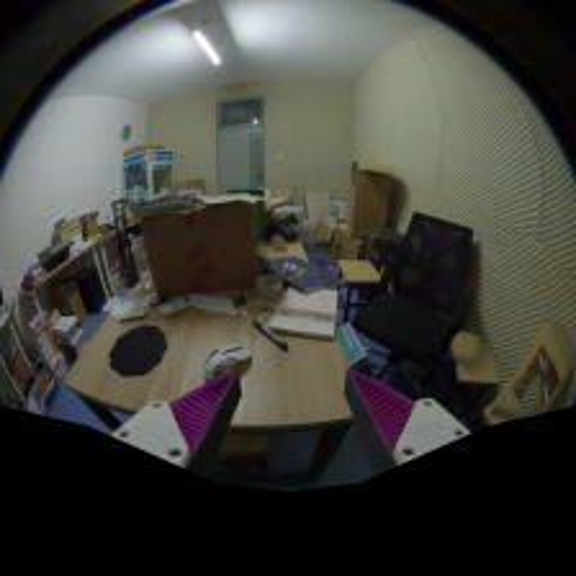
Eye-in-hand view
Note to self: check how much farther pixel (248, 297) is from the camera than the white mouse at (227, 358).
31.3 cm
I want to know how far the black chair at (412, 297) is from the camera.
130.5 cm
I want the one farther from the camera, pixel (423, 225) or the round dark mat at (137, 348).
Pixel (423, 225)
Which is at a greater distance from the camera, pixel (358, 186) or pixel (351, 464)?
Pixel (358, 186)
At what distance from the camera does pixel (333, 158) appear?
343.0 cm
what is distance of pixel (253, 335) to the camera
59.6 cm
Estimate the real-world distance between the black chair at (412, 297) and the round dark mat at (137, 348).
147.2 cm
